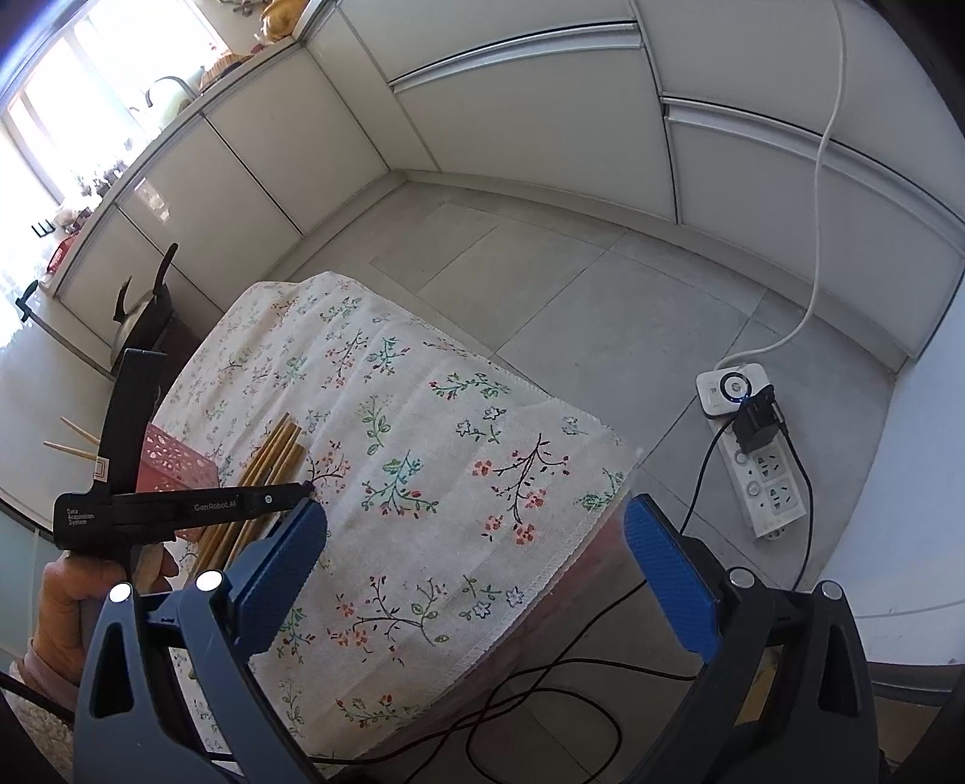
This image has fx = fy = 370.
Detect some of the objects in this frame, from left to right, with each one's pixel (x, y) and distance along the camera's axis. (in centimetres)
wooden chopstick: [219, 559]; 24.7 cm
floral tablecloth: [453, 491]; 20.1 cm
white plug adapter: [721, 392]; 36.6 cm
black power adapter: [757, 422]; 29.0 cm
white power strip: [763, 479]; 31.3 cm

